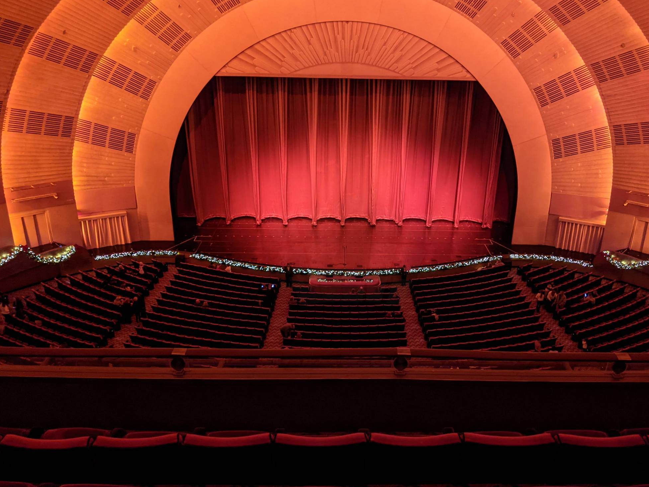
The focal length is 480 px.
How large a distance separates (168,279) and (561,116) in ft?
44.7

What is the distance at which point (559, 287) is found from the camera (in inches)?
492

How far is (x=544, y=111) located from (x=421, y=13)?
208 inches

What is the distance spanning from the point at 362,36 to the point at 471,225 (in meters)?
8.75

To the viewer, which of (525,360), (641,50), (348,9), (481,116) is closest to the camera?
(525,360)

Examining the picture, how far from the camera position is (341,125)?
19.0 m

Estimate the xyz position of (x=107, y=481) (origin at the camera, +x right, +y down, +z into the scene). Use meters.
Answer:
(-1.63, 1.79, 3.66)

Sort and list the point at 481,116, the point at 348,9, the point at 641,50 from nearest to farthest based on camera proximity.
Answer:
the point at 641,50 < the point at 348,9 < the point at 481,116

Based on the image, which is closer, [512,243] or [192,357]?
[192,357]

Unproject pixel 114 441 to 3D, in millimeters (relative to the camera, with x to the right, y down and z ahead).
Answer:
(-1519, 1434, 3538)

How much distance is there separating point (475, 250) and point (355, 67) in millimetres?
7729

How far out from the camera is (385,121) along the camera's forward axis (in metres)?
18.9

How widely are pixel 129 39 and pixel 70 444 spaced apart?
48.4 ft

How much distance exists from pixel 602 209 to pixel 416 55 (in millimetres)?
8216

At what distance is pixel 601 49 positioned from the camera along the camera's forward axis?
13.2 metres

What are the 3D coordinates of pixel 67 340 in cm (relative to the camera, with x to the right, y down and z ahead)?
(-496, 188, 954)

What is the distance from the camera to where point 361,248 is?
17.0 metres

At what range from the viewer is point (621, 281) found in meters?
13.8

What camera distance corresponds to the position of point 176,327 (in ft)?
33.9

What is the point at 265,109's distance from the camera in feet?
62.0

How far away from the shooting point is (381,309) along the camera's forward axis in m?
11.9

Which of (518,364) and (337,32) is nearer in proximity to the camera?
(518,364)

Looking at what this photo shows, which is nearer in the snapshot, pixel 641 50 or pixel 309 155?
pixel 641 50
